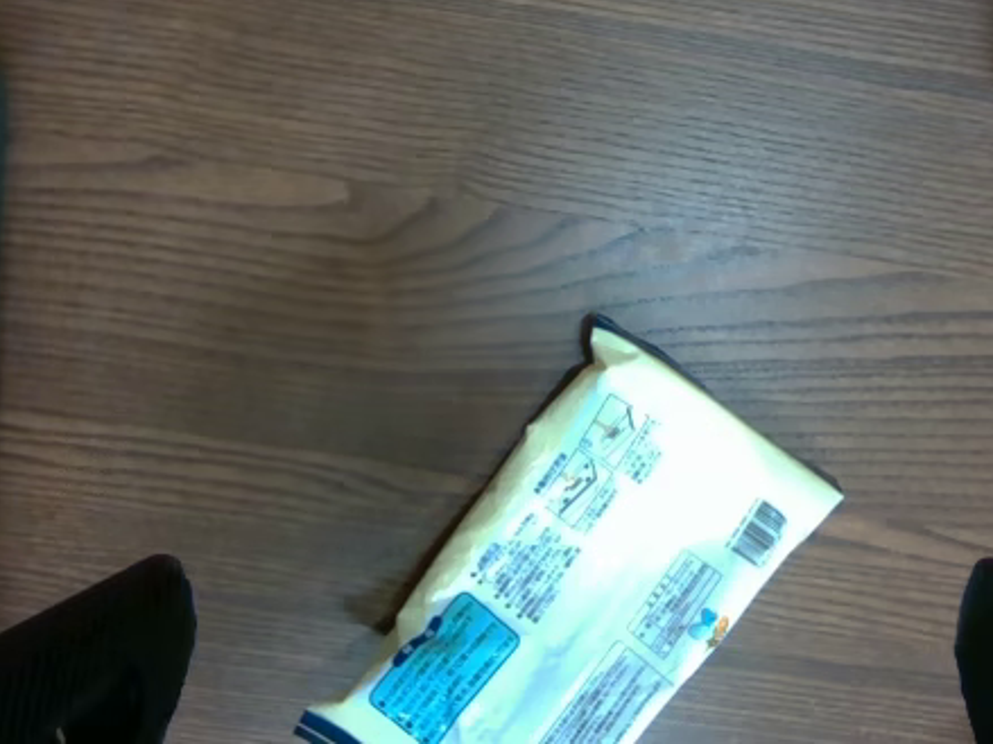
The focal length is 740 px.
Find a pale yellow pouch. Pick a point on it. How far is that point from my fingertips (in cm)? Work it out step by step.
Where the fingertips would meet: pixel (556, 598), depth ≈ 9.5 cm
Pale yellow pouch: pixel (643, 514), depth ≈ 31.8 cm
Forward = object depth - fingertip depth = 31.8 - 9.5 = 22.3 cm
Right of the fingertips ≈ 3.5 cm
Down from the fingertips ≈ 4.2 cm
Straight-line distance = sqrt(forward^2 + right^2 + down^2) = sqrt(22.3^2 + 3.5^2 + 4.2^2) = 23.0 cm
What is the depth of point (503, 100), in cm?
32.9
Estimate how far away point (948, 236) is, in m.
0.344
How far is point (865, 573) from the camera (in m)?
0.354
